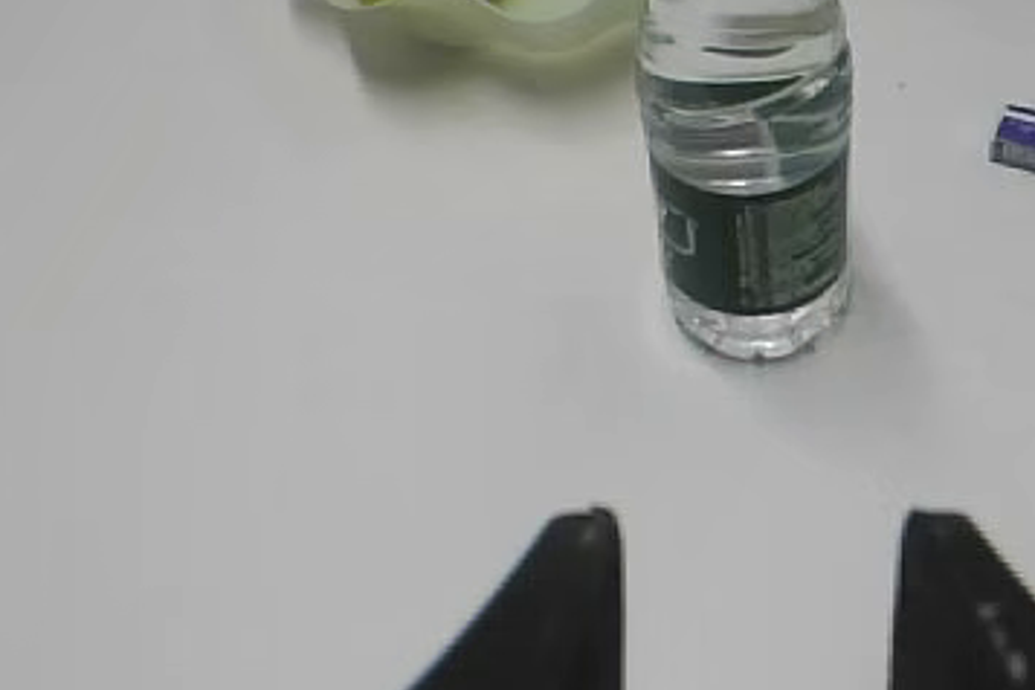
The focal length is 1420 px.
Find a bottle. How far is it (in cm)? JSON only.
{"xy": [746, 100], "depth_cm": 36.5}
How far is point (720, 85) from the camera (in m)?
0.362
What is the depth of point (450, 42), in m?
0.548
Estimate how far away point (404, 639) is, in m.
0.384
